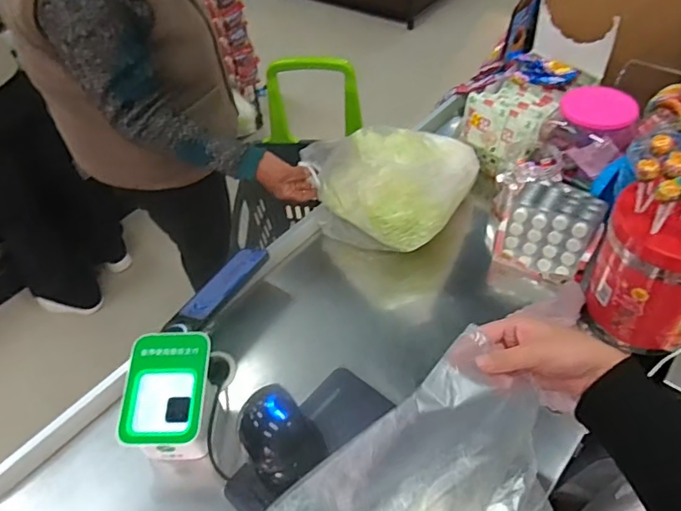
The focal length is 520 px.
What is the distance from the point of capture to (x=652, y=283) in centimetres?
67.6

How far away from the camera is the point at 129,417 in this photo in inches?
25.79

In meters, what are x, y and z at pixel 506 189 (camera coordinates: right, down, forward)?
(0.282, -0.111, 0.886)

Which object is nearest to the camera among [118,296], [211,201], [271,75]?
[271,75]

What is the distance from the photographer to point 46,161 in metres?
1.704

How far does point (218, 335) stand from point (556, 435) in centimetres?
51.0

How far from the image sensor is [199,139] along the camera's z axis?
940 mm

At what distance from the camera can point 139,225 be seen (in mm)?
2133

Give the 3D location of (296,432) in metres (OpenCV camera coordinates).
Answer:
(-0.048, 0.196, 0.577)

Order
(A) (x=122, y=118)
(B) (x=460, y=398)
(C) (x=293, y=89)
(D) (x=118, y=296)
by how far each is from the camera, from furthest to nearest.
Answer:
(C) (x=293, y=89) → (D) (x=118, y=296) → (A) (x=122, y=118) → (B) (x=460, y=398)

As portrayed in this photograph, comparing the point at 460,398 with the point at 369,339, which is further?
the point at 369,339

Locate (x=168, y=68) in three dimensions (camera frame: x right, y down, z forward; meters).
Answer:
(-0.307, -0.336, 0.936)

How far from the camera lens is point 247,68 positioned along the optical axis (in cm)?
240.2

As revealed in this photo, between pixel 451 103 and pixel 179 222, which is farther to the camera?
pixel 179 222

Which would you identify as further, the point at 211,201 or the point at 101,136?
the point at 211,201

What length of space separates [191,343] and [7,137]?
1324 millimetres

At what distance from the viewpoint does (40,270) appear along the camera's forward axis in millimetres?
1918

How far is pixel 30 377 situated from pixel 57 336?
0.192 metres

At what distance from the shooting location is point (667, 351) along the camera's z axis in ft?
2.402

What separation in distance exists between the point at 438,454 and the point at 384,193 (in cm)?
43.1

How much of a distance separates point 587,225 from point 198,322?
583 mm

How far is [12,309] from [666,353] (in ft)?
6.831

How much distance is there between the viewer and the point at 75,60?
0.857 m
